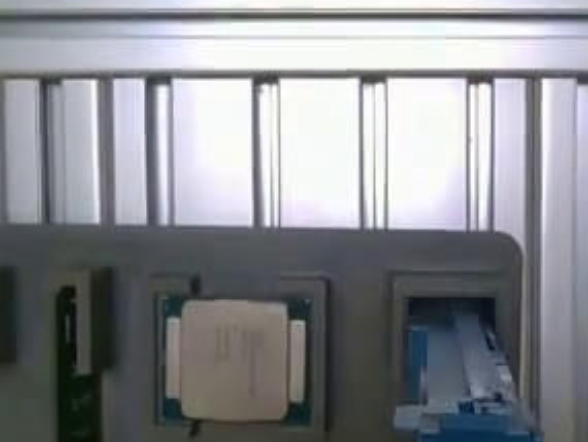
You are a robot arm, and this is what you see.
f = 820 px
pixel of the square tray pocket = <454, 300>
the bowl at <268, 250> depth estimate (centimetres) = Bowl not found
camera depth of the spot at pixel <230, 397> (centimetres) = 28.5
